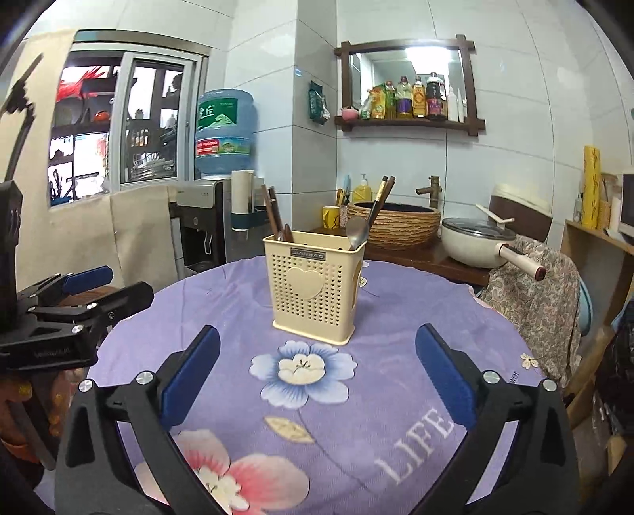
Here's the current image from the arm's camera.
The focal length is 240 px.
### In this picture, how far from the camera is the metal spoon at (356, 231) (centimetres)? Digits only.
35.1

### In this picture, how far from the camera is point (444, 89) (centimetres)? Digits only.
81.1

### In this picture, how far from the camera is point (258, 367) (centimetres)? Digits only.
30.9

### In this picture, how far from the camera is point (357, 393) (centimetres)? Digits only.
26.2

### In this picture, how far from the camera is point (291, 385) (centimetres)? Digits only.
27.9

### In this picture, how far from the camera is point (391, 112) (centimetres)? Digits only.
99.7

